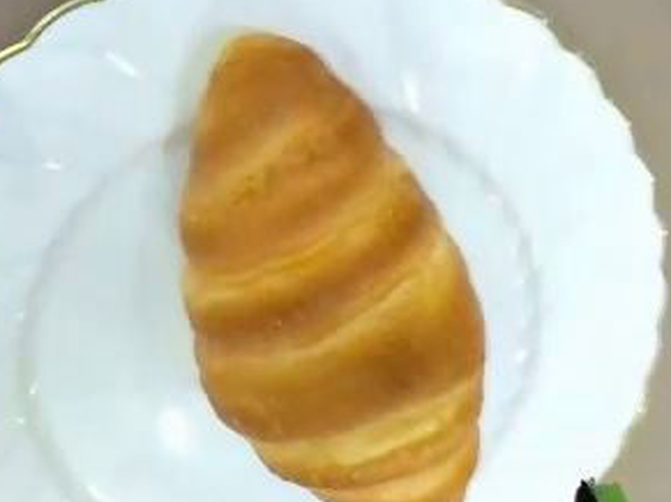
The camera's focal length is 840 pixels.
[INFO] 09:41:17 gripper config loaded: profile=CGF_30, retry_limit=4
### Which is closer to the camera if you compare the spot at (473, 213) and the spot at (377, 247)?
The spot at (377, 247)

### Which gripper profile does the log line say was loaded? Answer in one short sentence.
The loaded gripper profile is CGF_30.

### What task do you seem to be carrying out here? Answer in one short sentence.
I seem to be handling the bread roll on the plate, but whether I'm picking it up or have just put it down isn't clear.

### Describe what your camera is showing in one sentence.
A golden-brown, croissant-shaped bread roll lies on a white plate with a scalloped, gold-trimmed edge, with a bit of something green and black at the bottom right corner.

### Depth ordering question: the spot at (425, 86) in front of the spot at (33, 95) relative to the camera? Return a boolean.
False

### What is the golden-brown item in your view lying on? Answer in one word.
Plate

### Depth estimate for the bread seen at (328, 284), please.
About 175 mm

